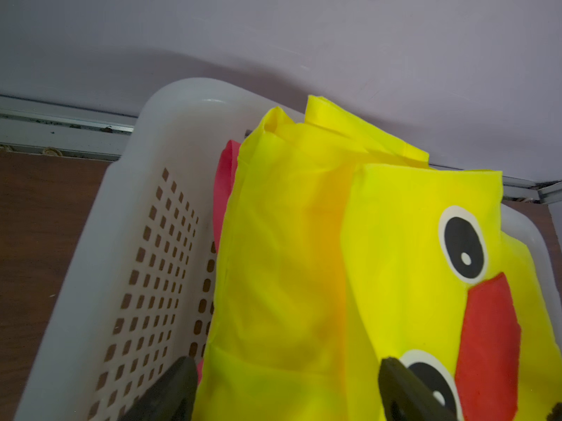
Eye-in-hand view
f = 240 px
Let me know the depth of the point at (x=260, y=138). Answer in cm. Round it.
12 centimetres
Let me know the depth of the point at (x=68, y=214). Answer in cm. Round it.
18 centimetres
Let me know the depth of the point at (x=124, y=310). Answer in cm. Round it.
11 centimetres
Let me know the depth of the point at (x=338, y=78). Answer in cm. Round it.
19 centimetres
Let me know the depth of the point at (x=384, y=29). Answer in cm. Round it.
15 centimetres
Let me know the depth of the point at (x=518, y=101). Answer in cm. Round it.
23 centimetres
